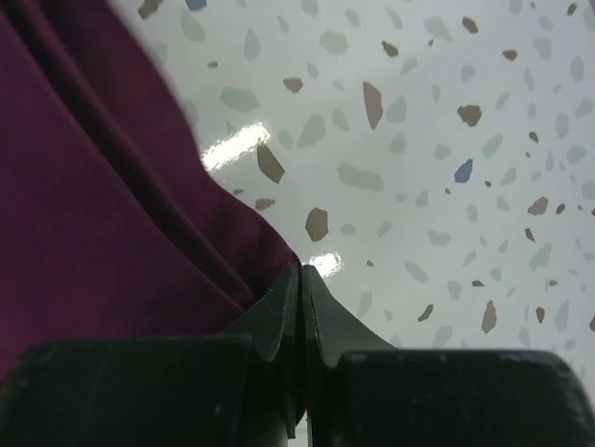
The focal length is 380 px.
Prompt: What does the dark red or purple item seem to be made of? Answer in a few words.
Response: Woven fabric

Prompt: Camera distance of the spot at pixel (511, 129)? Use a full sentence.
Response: The range from the camera to the spot at pixel (511, 129) is 10.4 inches.

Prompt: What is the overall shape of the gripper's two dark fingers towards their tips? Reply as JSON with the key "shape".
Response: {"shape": "tapered"}

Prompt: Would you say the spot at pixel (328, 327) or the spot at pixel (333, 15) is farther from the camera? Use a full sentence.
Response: Between the spot at pixel (333, 15) and the spot at pixel (328, 327), the one that lies farther from the camera is the spot at pixel (333, 15).

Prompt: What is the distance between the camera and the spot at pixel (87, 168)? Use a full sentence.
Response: The spot at pixel (87, 168) has a depth from the camera of 6.9 inches.

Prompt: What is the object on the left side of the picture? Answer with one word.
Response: Cloth

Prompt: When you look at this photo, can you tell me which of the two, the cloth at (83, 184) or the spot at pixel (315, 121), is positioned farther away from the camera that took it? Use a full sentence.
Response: Between the cloth at (83, 184) and the spot at pixel (315, 121), the more distant from the lens is the spot at pixel (315, 121).

